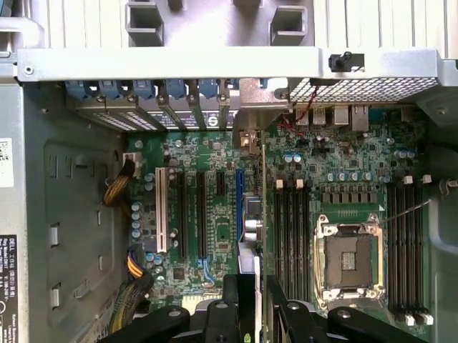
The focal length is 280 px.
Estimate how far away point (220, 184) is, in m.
0.290
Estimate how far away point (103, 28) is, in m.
0.319
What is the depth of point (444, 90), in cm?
21.6
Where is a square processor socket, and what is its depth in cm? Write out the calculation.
Pixel: (350, 254)
Endpoints: (347, 223), (349, 298)
Size in the image = √((349 - 347)² + (298 - 223)²) = 75 px
True size ≈ 8.1 cm
Distance from the camera = focal length · true size / size in the image = 280 · 8.1 / 75 = 30.2 cm
